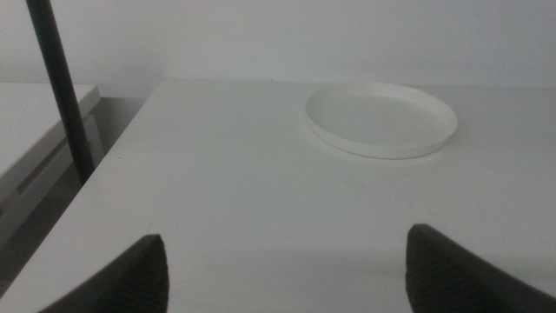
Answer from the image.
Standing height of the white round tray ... 2.0 centimetres.
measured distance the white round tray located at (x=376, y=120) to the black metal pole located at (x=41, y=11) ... 37.9 centimetres.
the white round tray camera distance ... 51.1 centimetres.
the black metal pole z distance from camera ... 33.3 centimetres.
